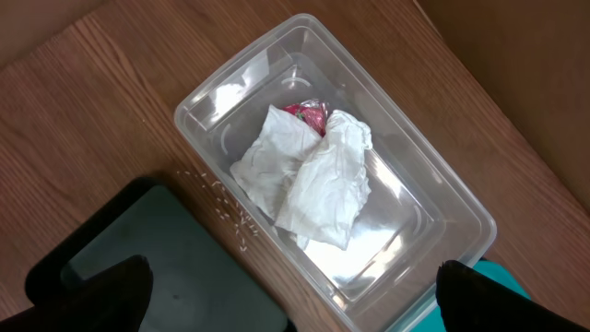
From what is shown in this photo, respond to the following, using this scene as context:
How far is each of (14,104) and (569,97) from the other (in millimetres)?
686

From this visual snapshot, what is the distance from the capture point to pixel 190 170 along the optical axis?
0.391m

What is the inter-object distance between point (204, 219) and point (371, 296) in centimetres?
24.2

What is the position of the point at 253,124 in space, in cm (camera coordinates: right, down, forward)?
(-5.8, -5.7, 39.8)

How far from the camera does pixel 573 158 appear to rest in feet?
1.290

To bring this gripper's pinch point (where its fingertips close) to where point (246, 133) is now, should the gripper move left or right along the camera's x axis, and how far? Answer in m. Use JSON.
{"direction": "left", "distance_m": 0.065}

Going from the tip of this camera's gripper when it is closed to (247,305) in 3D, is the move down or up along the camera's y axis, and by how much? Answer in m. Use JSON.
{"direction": "down", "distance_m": 0.142}

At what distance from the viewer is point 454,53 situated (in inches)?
17.45

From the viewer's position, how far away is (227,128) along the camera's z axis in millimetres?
395

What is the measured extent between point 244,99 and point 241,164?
88 millimetres

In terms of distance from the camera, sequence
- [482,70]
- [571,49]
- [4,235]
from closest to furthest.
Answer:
[571,49] < [4,235] < [482,70]

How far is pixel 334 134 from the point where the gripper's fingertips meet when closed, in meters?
0.280

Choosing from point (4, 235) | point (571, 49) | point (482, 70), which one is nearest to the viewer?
point (571, 49)

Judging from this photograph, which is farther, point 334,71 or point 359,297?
point 359,297

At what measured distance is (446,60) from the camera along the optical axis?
44.0 cm

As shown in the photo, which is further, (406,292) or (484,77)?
(484,77)

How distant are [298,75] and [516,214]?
367 mm

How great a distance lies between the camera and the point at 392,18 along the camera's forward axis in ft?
1.446

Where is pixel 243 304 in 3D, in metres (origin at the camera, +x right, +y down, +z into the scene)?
(-0.067, 0.174, 0.376)

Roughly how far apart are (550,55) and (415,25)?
17.6cm

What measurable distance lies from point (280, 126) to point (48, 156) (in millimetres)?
299

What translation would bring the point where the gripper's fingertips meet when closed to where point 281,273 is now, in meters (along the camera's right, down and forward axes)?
(-0.019, 0.104, 0.292)

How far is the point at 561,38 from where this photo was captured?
318mm

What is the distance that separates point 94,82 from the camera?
0.393 metres

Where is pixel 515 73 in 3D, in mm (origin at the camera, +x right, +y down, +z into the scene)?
(286, -122, 387)

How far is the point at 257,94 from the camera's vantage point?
15.72 inches

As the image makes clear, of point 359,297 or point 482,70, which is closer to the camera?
point 359,297
